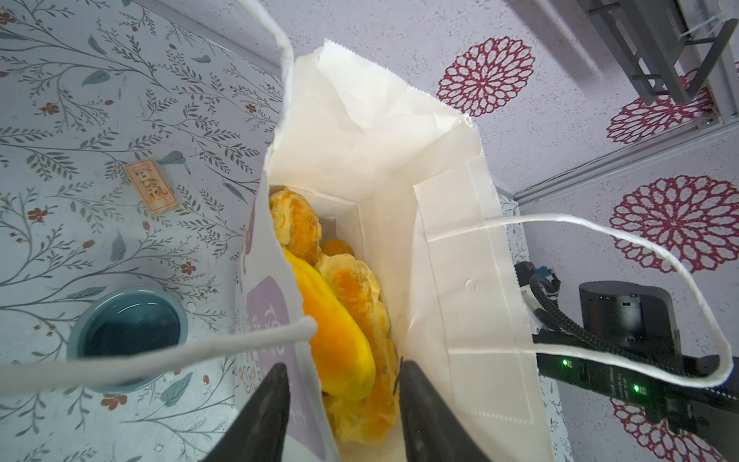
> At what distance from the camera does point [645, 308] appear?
249 mm
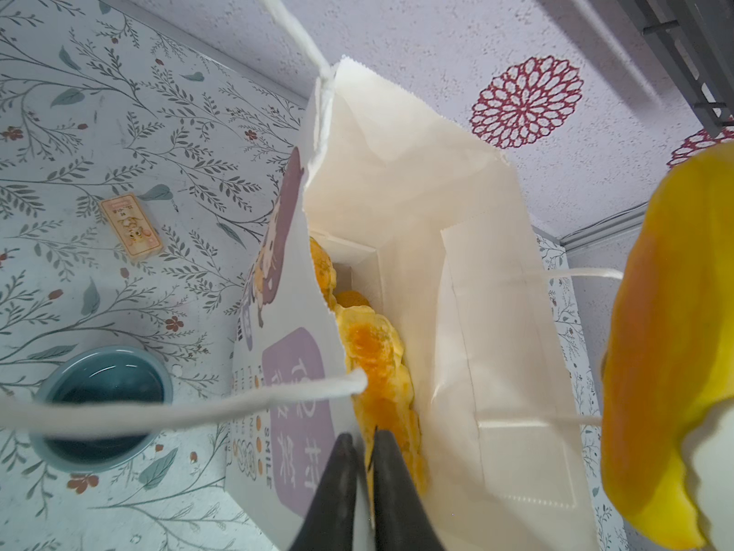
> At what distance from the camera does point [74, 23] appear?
334 mm
